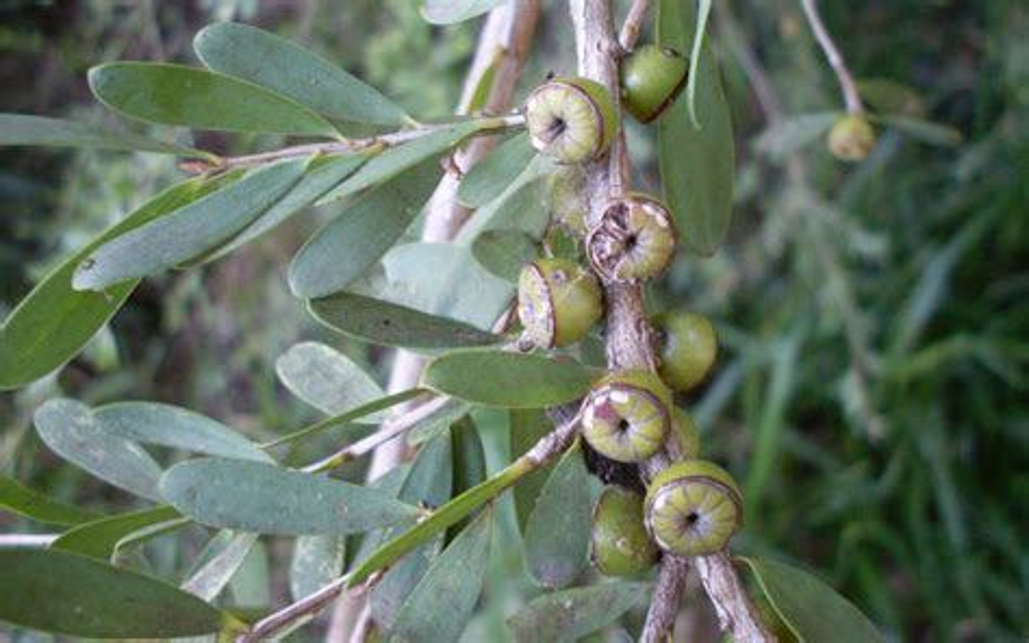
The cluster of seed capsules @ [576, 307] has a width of 16 millimeters.
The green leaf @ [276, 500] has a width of 6 millimeters.
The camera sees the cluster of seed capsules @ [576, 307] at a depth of 170 millimeters.
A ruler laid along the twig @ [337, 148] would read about 32 millimeters.
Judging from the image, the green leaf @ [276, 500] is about 23 millimeters long.
